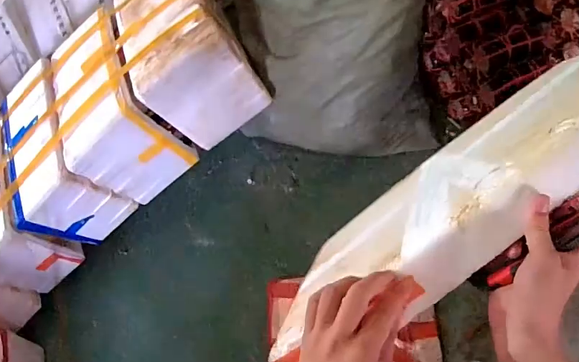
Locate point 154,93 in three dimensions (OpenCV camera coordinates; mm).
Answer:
(-428, -263, 1300)

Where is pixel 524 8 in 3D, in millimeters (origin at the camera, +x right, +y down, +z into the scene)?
(1051, -847, 1758)

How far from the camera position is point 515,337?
12.22 inches

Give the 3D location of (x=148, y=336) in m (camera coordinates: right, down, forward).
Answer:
(-0.614, 0.605, 1.675)

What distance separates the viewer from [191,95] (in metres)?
1.370

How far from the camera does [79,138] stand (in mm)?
1295

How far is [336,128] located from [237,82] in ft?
1.464

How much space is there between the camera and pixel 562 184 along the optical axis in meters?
0.336

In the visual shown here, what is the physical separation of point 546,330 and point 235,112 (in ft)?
4.348

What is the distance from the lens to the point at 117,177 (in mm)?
1484

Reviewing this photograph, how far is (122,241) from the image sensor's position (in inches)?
72.00

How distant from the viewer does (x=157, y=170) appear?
1526mm

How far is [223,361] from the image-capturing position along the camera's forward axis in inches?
64.66

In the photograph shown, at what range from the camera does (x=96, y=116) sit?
129.7cm
